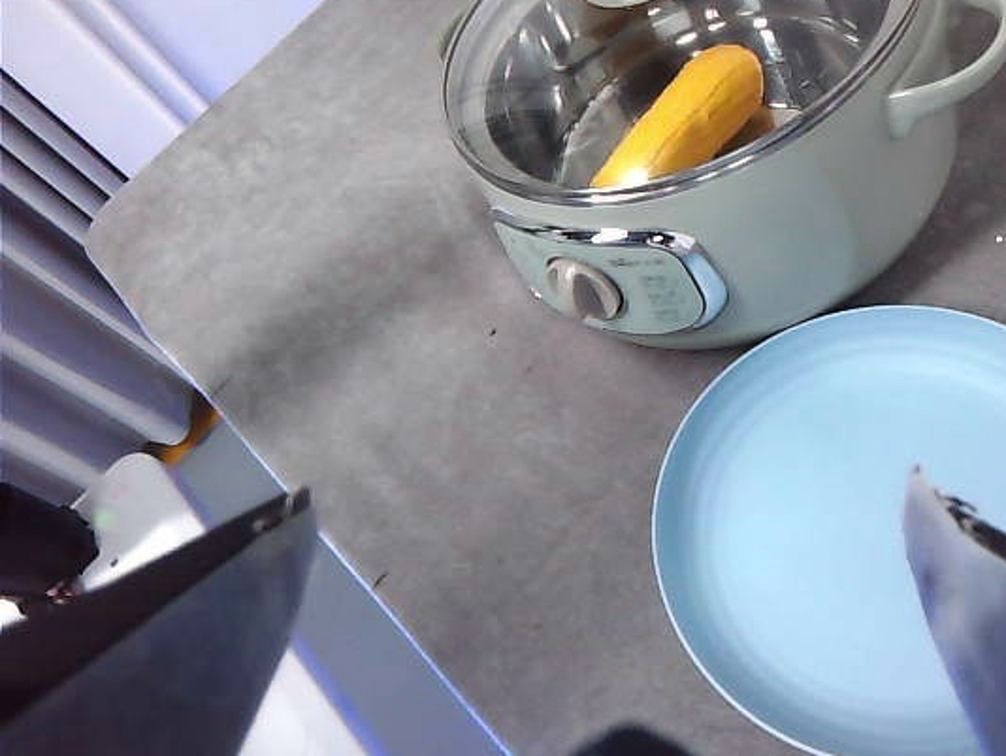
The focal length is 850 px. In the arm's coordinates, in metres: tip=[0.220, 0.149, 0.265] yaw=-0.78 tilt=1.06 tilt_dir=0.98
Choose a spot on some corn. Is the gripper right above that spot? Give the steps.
Corn: at (682, 115)
Spot straight below the gripper: below the picture
Error right in the picture ≈ -0.015 m
Error up in the picture ≈ 0.301 m
Picture right, in the arm's axes = (cos(yaw), sin(yaw)) = (cos(-0.78), sin(-0.78)) = (0.711, -0.703)
Picture up, in the arm's axes = (-sin(yaw), cos(yaw)) = (0.703, 0.711)
Move = error right × picture right + error up × picture up = -0.015 × (0.711, -0.703) + 0.301 × (0.703, 0.711) = (0.201, 0.225) m
New position = tip + move = (0.220, 0.149) + (0.201, 0.225) = (0.421, 0.374) m
Distance to move = √(0.201² + 0.225²) = 0.302 m
Lined up (within 0.02 m)? 0.302 ≥ 0.02, so no
